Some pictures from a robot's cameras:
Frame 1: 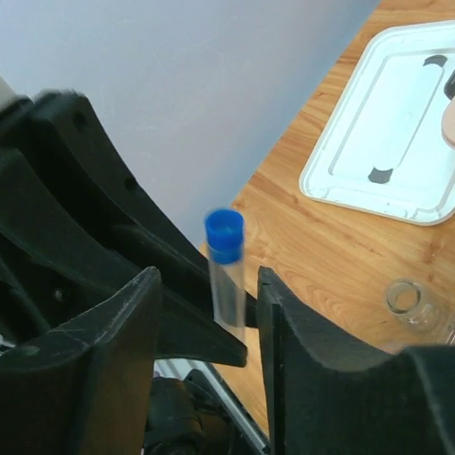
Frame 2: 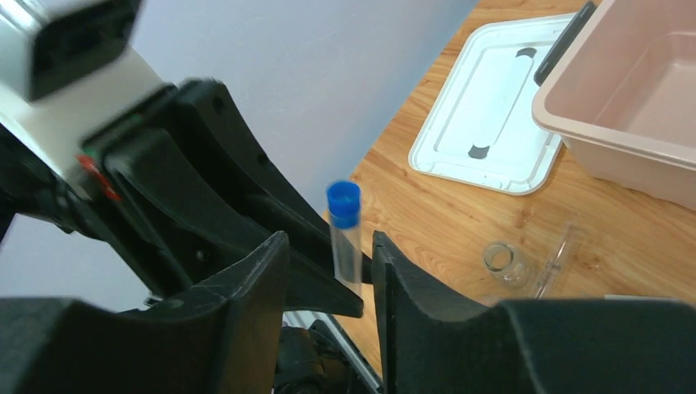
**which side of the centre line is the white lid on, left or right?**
right

